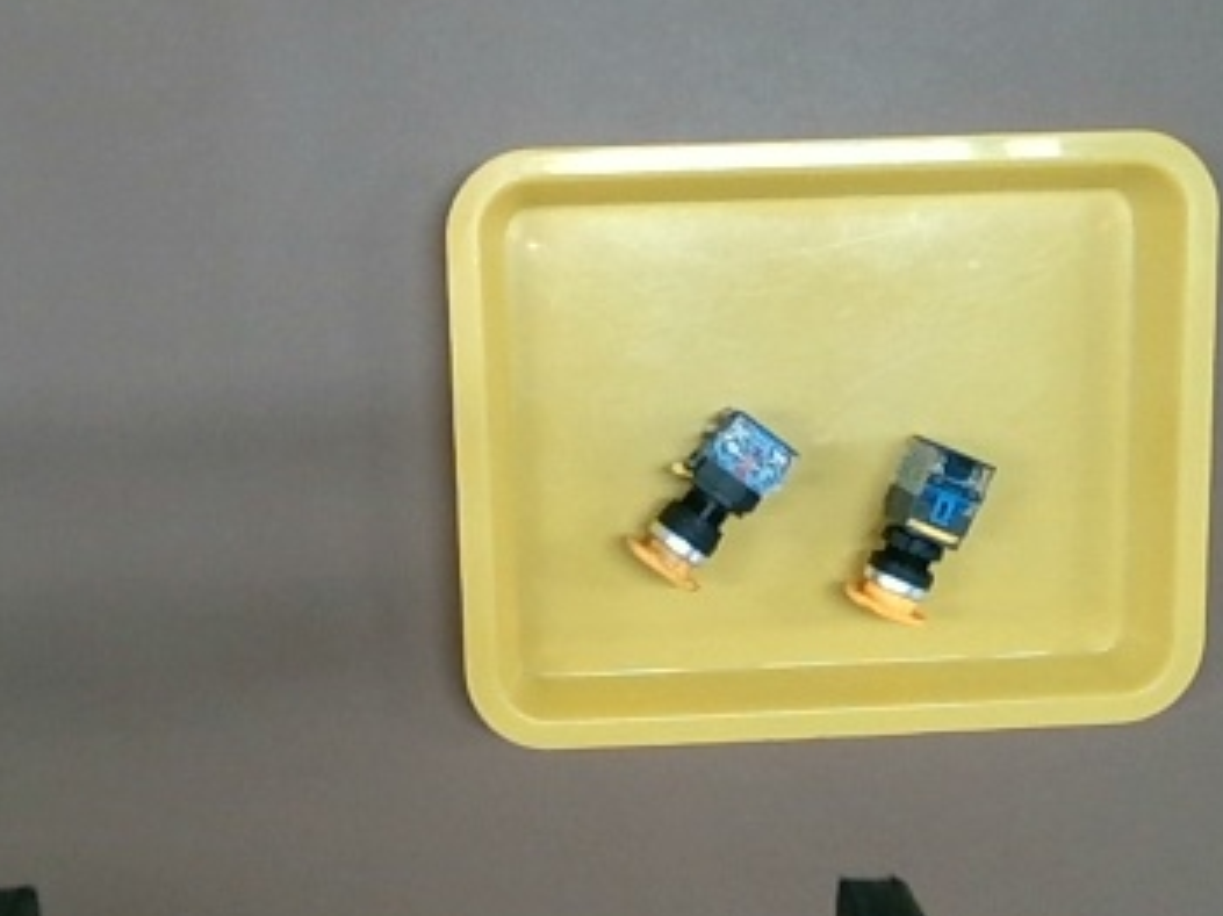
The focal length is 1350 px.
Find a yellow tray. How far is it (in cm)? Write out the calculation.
Location: (998, 297)
Edge pixels: (458, 452), (1206, 423)
Apparent span = sqrt((1206 - 458)^2 + (452 - 423)^2) = 749 px
Actual span ≈ 33.0 cm
Depth = focal length * actual span / apparent span = 1350 * 33.0 / 749 = 59.5 cm
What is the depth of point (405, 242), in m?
0.60
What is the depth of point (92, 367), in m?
0.60
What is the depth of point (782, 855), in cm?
63.9
